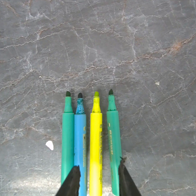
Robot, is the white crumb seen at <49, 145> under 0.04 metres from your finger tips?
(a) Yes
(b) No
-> (b) No
